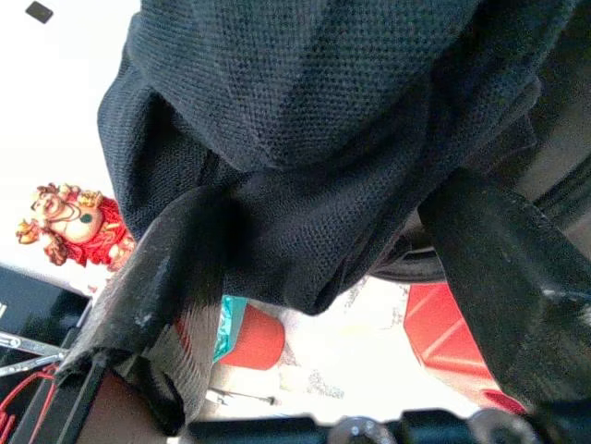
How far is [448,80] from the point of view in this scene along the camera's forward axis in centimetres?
7.2

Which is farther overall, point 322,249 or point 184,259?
point 322,249

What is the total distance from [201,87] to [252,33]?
0.015 metres

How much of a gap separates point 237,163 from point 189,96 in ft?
0.051

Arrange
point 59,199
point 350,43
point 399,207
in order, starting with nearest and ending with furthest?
point 350,43 < point 399,207 < point 59,199

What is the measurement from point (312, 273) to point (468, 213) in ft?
0.126

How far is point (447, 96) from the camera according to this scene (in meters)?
0.073

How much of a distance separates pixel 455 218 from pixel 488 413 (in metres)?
0.041

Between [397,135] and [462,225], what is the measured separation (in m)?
0.025

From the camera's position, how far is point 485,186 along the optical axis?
7.9 centimetres

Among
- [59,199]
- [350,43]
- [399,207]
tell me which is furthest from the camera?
[59,199]

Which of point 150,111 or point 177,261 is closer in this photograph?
point 177,261

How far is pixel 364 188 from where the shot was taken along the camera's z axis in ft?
0.250

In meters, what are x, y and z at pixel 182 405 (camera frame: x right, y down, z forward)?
(-0.020, 0.033, 0.065)

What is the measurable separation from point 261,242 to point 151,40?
5.2cm

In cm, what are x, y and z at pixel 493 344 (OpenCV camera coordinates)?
(3.8, 2.4, 7.1)

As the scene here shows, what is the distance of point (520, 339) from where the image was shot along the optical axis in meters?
0.063

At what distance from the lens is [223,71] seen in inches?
2.45

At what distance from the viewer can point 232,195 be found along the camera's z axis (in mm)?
97

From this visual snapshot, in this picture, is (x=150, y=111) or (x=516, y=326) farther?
(x=150, y=111)

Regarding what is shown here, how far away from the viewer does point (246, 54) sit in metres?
0.060

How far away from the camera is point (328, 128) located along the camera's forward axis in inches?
2.43

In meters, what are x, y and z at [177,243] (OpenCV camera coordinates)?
(-0.021, 0.005, 0.067)
